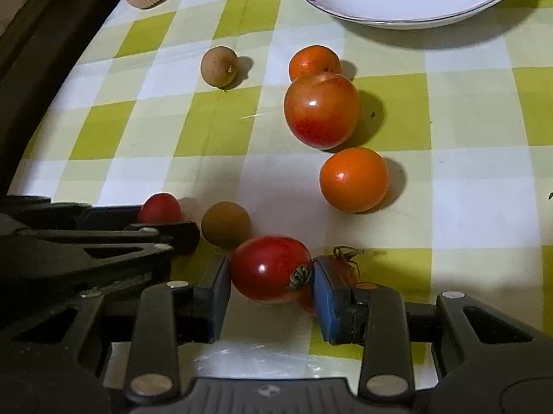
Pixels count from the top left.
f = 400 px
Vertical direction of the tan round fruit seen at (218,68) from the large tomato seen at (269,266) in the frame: up
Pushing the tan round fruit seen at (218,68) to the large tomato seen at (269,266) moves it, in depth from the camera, closer
